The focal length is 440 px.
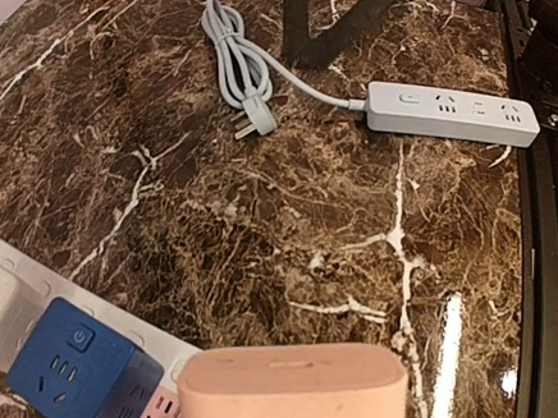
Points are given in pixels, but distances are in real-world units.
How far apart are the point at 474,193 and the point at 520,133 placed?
0.280 ft

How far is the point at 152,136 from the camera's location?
1.306 ft

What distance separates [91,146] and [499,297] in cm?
38.5

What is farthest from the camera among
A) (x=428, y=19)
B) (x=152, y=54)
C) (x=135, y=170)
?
(x=428, y=19)

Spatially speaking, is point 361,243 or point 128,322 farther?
point 361,243

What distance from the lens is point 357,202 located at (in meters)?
0.357

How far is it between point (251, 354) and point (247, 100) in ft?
1.042

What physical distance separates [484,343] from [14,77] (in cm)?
57.4

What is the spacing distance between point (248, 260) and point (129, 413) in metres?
0.147

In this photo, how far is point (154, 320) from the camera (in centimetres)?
30.2

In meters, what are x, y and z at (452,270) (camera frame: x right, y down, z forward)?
(0.135, 0.047, 0.323)

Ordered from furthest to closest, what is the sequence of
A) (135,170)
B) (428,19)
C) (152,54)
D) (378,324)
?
(428,19)
(152,54)
(135,170)
(378,324)

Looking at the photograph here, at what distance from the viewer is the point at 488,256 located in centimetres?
32.9

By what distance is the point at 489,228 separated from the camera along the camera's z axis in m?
0.344

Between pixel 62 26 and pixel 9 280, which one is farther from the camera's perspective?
pixel 62 26

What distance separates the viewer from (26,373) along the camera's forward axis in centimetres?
19.3

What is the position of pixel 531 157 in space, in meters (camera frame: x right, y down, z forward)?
(0.253, -0.054, 0.389)

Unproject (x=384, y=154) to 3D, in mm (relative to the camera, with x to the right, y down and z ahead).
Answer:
(94, -50, 385)

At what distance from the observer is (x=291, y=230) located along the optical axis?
342mm

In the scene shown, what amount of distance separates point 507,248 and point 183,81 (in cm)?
35.1

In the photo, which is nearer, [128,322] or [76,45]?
[128,322]

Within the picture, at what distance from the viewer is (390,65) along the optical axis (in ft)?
1.498

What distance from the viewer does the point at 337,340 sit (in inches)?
11.56
